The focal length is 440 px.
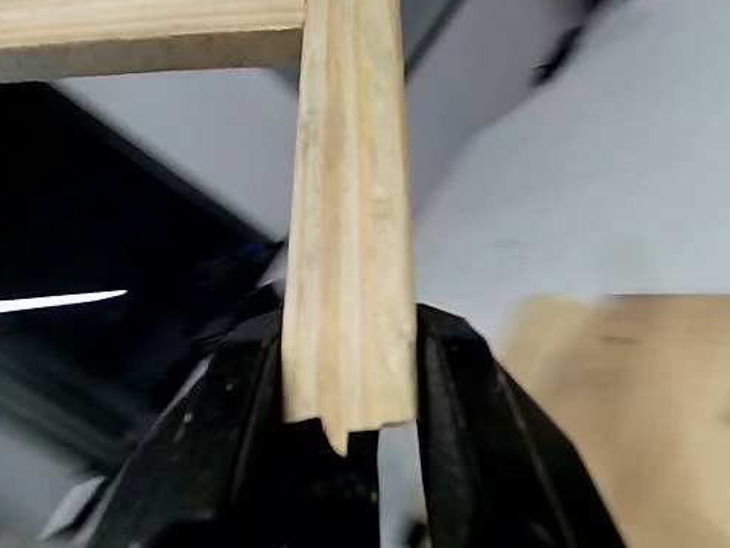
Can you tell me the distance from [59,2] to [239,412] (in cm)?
12.3

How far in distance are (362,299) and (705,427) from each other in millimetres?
209

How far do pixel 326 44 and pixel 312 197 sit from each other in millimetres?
42

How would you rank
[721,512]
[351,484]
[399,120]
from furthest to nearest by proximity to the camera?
[721,512] > [399,120] > [351,484]

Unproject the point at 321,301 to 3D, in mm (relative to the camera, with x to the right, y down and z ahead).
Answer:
(-8, 5, 84)

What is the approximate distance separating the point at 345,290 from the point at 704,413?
21.5 centimetres

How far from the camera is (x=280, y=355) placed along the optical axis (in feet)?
0.263

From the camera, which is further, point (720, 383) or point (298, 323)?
point (720, 383)

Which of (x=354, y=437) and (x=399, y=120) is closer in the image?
(x=354, y=437)

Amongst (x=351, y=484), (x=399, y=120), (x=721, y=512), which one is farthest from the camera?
(x=721, y=512)

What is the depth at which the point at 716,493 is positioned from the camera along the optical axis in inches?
7.11

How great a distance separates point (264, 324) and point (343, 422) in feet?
0.084

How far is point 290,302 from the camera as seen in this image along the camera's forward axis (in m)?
0.084

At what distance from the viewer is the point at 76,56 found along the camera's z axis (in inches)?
4.76

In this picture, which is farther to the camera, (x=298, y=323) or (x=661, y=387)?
(x=661, y=387)

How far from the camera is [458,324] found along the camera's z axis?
0.083 m

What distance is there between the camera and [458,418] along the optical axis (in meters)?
0.062

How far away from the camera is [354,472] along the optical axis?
0.073 meters

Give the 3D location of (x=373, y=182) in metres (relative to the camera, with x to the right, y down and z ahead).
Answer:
(0.002, -0.020, 0.096)

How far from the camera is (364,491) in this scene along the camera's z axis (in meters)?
0.073

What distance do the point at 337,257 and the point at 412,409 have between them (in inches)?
1.28

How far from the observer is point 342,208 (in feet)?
0.307

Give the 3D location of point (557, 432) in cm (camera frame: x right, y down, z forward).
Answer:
(2.7, 2.3, 6.2)
